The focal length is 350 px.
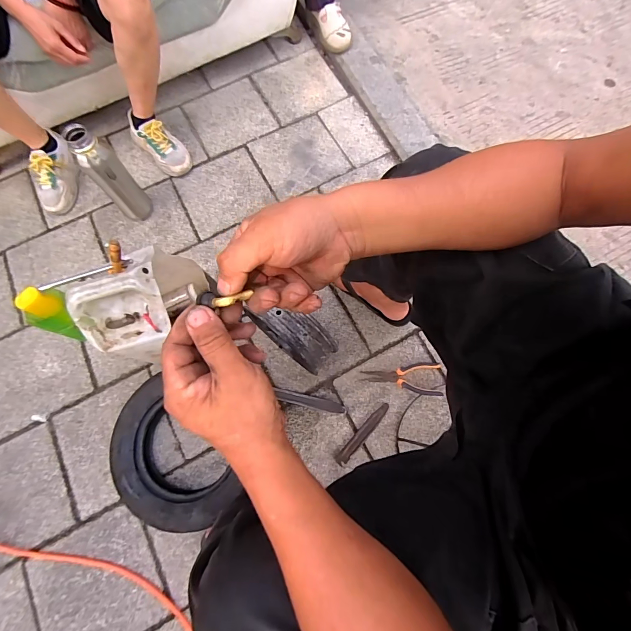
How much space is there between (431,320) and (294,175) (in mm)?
692

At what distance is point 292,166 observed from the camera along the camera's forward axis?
1.012m

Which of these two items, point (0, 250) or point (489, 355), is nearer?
point (489, 355)

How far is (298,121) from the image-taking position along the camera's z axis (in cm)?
105.6

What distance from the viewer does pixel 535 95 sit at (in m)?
1.074

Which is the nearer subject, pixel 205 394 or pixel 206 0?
pixel 205 394

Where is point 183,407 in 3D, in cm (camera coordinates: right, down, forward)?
(-10.4, 7.1, 27.7)

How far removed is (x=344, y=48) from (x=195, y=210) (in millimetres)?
702

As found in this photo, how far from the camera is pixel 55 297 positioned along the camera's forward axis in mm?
575

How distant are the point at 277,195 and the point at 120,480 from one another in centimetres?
79.0

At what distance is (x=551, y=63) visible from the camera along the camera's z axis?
3.629 feet

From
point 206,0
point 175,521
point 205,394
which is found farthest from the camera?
point 206,0

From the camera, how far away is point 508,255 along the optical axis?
0.397 metres

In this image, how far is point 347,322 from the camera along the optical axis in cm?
89.6

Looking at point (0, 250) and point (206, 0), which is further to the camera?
point (0, 250)

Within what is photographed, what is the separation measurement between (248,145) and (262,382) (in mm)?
965

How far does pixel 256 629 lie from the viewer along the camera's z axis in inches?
11.56

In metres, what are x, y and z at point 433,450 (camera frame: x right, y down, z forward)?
(0.172, 0.195, 0.518)

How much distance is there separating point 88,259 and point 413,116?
1027 mm

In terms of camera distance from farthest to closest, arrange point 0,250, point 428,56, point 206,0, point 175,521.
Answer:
point 428,56 → point 0,250 → point 206,0 → point 175,521

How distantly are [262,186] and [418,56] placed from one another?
2.357 ft

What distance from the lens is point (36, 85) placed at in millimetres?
839

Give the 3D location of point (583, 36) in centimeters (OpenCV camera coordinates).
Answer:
(92.2, -96.6, 114.0)
